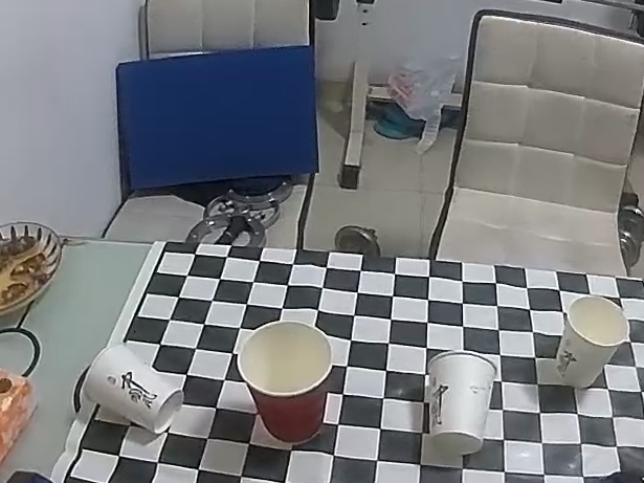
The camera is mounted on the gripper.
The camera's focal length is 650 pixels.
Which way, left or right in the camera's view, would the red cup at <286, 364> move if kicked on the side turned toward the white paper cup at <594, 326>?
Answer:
left
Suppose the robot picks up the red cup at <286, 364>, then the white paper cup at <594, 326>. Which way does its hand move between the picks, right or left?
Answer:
right
